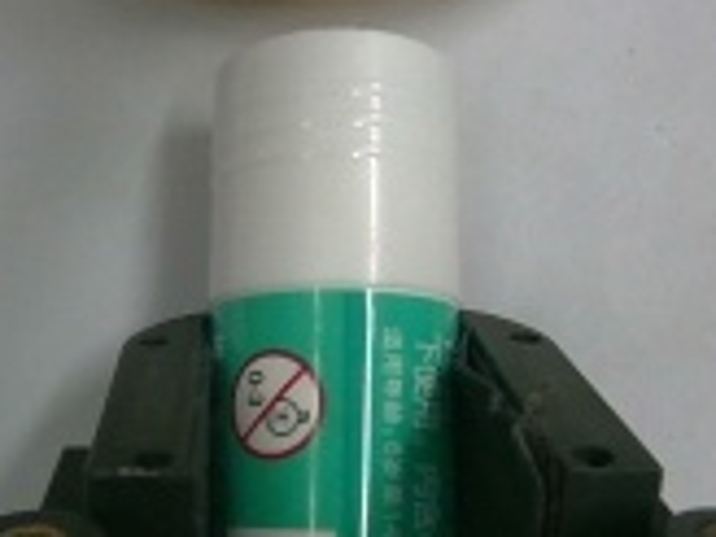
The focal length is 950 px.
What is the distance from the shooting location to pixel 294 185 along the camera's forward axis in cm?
8.2

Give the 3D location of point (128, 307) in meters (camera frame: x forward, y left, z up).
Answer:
(0.111, 0.027, -0.005)

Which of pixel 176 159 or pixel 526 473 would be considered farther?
pixel 176 159

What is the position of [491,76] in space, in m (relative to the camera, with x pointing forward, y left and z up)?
(0.123, -0.016, 0.023)

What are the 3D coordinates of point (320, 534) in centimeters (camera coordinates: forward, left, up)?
(7.6, 0.3, -2.2)

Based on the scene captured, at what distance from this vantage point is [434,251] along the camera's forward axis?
3.41 inches

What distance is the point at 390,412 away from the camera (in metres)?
0.080

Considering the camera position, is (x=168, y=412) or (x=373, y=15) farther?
(x=373, y=15)

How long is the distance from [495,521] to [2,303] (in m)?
0.064

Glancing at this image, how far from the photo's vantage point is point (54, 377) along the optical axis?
0.108 m

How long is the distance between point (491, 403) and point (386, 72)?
0.030 meters

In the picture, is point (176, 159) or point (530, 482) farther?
point (176, 159)

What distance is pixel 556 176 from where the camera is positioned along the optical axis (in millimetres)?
122

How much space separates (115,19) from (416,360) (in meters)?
0.063

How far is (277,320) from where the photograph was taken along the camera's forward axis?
0.080 metres

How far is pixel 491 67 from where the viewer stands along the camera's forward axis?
123mm

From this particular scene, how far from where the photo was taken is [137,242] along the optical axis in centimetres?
11.2

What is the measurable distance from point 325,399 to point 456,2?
0.214ft

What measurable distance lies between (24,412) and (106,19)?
0.049m

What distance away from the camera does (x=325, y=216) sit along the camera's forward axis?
3.20 inches
